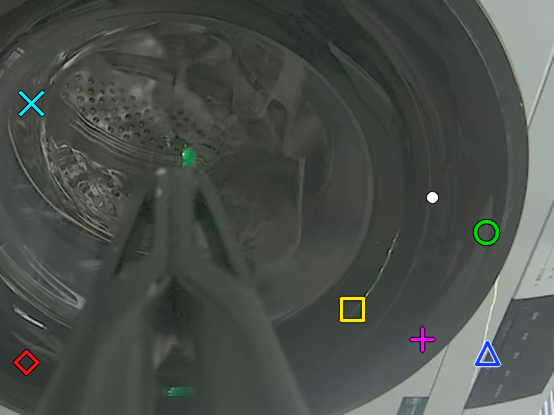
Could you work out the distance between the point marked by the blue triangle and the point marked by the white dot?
253 mm

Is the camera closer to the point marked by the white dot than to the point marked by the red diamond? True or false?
true

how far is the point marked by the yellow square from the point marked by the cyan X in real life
303 mm

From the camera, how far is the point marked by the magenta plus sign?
502 mm

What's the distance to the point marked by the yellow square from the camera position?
501 mm

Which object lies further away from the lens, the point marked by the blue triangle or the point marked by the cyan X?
the point marked by the blue triangle

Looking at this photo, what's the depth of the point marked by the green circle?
454 mm

